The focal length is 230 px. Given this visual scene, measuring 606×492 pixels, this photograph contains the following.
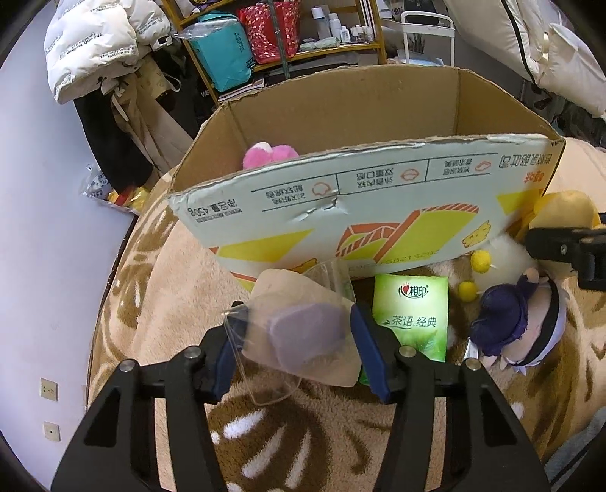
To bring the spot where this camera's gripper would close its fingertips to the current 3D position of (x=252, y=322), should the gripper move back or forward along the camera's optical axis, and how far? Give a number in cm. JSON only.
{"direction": "back", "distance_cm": 3.3}

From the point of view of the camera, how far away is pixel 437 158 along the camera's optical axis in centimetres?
8.0

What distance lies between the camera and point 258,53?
2.000ft

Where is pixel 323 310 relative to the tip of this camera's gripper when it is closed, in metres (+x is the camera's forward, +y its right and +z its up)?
(-0.024, 0.011, 0.005)

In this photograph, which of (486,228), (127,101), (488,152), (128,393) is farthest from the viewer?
(127,101)

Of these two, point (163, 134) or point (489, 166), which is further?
point (163, 134)

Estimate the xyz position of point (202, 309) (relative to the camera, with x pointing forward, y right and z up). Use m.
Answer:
(0.191, -0.086, -0.056)

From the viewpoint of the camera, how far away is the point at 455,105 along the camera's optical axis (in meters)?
0.170

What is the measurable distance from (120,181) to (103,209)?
0.232 meters

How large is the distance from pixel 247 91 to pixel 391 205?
857mm

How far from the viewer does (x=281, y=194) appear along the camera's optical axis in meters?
0.096

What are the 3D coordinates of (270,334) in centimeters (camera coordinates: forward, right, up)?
(9.5, -1.3, -3.8)

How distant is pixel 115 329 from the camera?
0.220 m

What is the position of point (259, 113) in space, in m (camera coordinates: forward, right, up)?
(0.190, -0.037, 0.124)

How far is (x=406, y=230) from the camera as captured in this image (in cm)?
12.1

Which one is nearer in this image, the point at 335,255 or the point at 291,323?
the point at 291,323

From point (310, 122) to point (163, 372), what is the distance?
0.723 feet

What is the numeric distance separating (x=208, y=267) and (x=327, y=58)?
887 mm

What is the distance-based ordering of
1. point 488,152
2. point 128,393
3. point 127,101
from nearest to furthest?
point 128,393
point 488,152
point 127,101

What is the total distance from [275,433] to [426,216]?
0.174 metres

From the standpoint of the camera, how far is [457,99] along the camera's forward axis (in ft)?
0.538

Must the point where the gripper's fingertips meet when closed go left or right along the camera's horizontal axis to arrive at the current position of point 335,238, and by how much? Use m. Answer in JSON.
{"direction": "right", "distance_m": 0.019}

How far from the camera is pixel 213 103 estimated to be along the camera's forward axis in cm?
78.6

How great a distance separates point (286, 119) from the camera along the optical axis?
0.197 meters

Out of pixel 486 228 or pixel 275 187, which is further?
pixel 486 228

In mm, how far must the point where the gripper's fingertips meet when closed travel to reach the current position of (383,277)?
59

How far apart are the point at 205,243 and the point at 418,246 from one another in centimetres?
12.9
